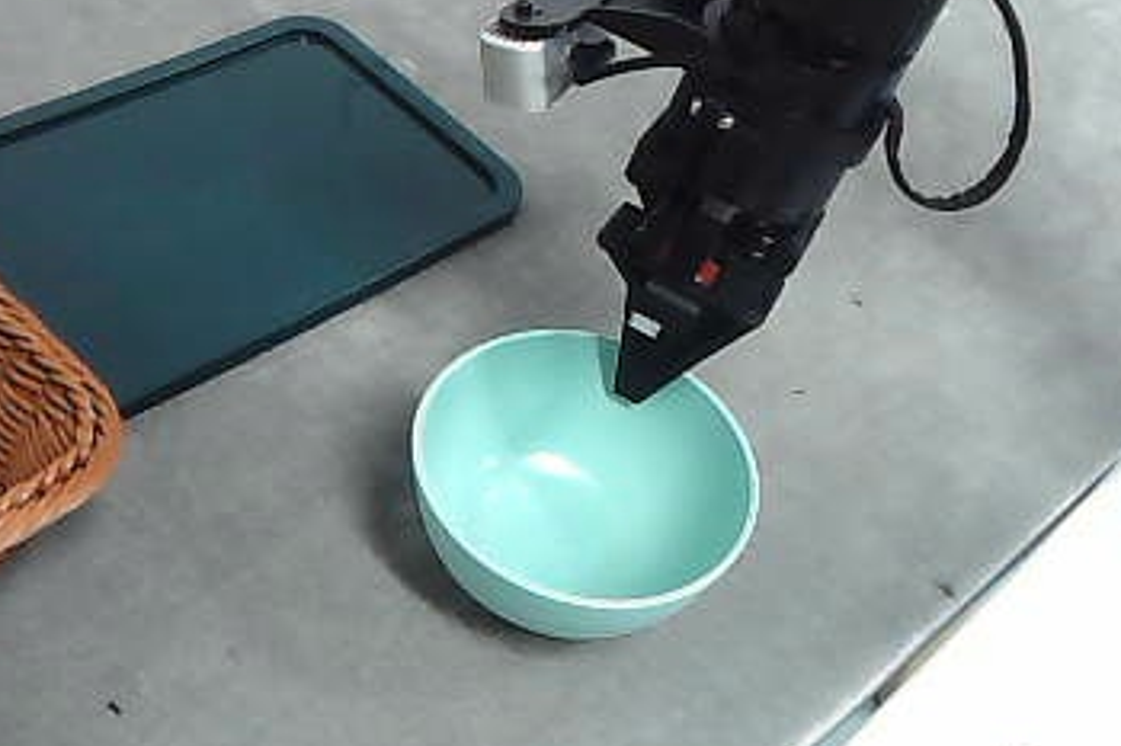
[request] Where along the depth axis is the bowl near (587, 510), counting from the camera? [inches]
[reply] 21.3
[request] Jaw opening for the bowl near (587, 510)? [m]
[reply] 0.119
